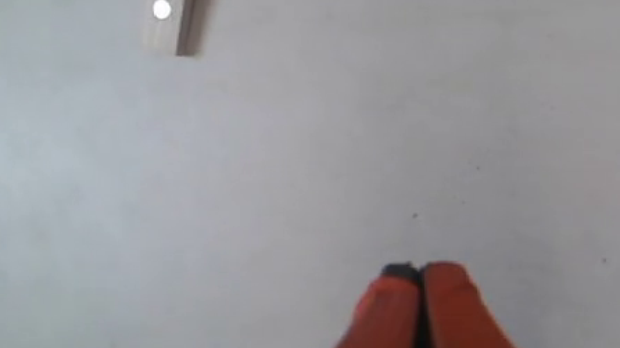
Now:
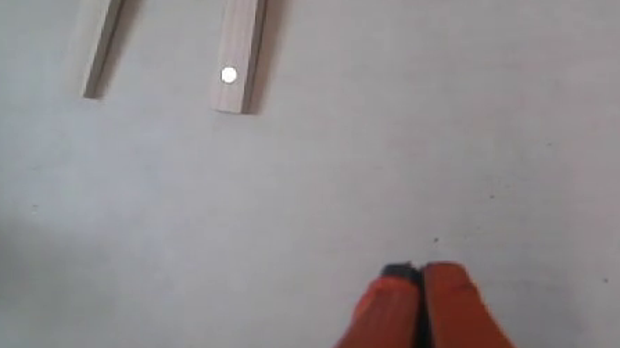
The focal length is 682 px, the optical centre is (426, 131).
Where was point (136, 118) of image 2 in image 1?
[57, 59]
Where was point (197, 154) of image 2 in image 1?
[131, 104]
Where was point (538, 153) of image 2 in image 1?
[530, 113]
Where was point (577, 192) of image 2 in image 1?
[573, 159]
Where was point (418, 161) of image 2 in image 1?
[390, 119]
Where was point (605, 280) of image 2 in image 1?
[601, 259]
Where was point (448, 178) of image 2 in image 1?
[425, 139]
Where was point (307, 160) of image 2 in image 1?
[260, 114]
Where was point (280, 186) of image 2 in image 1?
[230, 144]
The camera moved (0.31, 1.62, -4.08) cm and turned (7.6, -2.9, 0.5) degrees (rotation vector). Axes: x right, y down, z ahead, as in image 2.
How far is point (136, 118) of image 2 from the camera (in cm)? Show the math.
Match in image 1: (57, 59)
Lens distortion: small
With the camera's turn undone = (57, 59) rotated by (-7.6, 2.9, -0.5) degrees = (102, 153)
Shift in y = 153 - 118 = 35 px
Pixels from centre = 153 - 131 = 22 px
Depth = (focal length × move down - pixels from centre × move ahead) / shift = (682 × 1.62 - 22 × (-4.08)) / 35 = (1104.84 - (-89.76)) / 35 = 1194.6 / 35 = 34.1 cm
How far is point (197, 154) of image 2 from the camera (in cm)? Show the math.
Match in image 1: (131, 104)
Lens distortion: small
With the camera's turn undone = (131, 104) rotated by (-7.6, 2.9, -0.5) degrees = (170, 197)
Shift in y = 197 - 154 = 43 px
Pixels from centre = 197 - 131 = 66 px
Depth = (focal length × move down - pixels from centre × move ahead) / shift = (682 × 1.62 - 66 × (-4.08)) / 43 = (1104.84 - (-269.28)) / 43 = 1374.12 / 43 = 32.0 cm
